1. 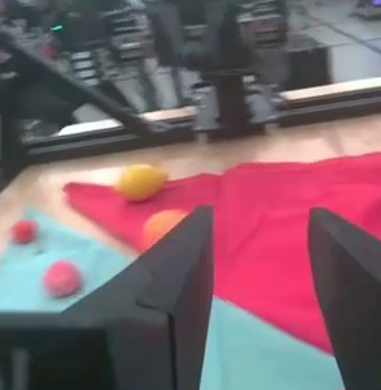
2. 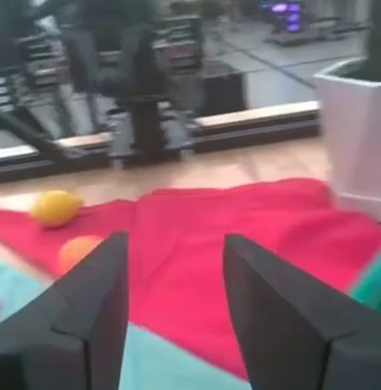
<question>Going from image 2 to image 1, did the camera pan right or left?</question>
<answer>Left</answer>
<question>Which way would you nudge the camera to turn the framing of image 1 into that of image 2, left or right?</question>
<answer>Right</answer>
